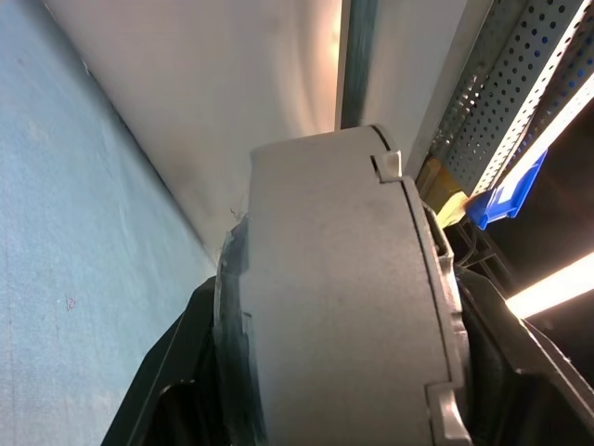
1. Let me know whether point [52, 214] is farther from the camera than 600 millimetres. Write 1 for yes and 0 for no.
0
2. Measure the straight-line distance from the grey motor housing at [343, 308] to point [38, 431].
196 millimetres.
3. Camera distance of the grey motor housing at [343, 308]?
64 millimetres.
